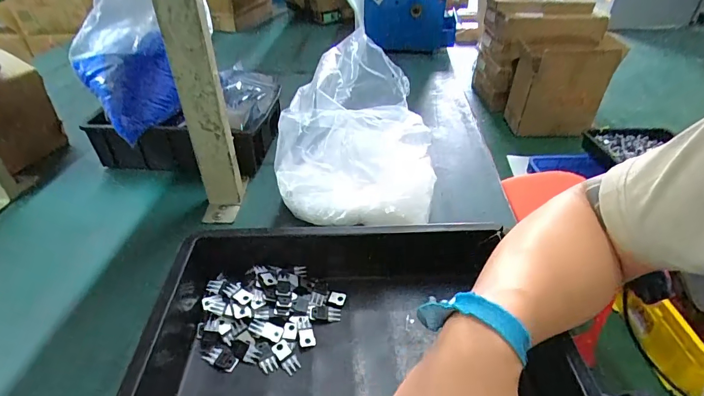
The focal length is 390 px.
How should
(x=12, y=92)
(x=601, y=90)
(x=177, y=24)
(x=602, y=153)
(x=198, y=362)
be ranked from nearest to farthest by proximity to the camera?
(x=198, y=362)
(x=177, y=24)
(x=12, y=92)
(x=602, y=153)
(x=601, y=90)

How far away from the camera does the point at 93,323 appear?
439mm

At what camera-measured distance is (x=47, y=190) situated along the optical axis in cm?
63.1

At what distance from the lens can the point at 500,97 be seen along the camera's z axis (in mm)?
2715

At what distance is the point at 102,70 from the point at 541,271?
2.238ft

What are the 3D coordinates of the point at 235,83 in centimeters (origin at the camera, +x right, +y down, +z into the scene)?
(-19.7, -19.4, 66.7)

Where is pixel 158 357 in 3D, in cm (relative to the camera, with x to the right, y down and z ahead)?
(-19.3, 15.9, 39.3)

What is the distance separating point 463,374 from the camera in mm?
246

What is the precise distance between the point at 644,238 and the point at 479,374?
184 mm

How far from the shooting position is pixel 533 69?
2210mm

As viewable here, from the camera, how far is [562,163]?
5.829ft

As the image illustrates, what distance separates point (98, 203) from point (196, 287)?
0.30m

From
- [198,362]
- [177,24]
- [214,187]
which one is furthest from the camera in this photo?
[214,187]

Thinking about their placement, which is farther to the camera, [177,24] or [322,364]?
[177,24]

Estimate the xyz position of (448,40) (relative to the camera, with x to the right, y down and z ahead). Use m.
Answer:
(0.336, -0.549, 1.376)

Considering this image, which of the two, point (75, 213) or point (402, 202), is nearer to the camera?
point (402, 202)

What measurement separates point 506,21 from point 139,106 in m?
2.54

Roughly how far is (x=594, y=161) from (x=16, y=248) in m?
1.99

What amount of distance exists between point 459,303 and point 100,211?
55.6 centimetres

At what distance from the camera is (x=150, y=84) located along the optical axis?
60.6 centimetres

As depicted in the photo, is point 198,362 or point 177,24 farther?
point 177,24

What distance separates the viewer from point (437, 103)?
912mm

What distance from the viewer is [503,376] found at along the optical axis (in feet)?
0.81
